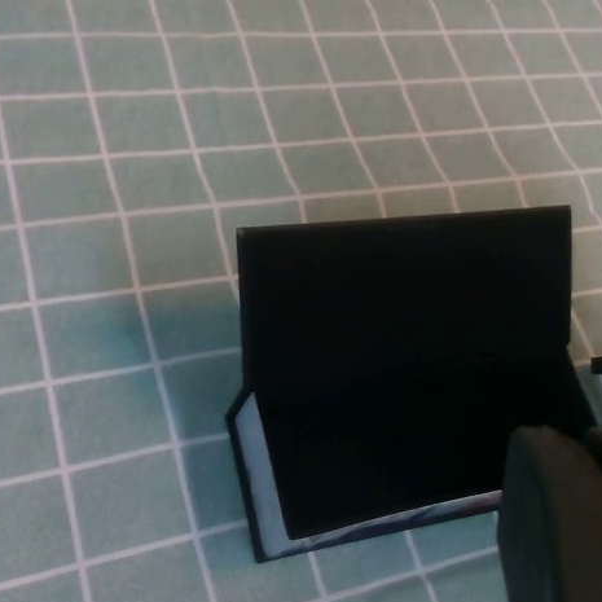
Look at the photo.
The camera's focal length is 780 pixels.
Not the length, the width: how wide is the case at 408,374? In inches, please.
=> 6.2 in
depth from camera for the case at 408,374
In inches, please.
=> 13.6 in
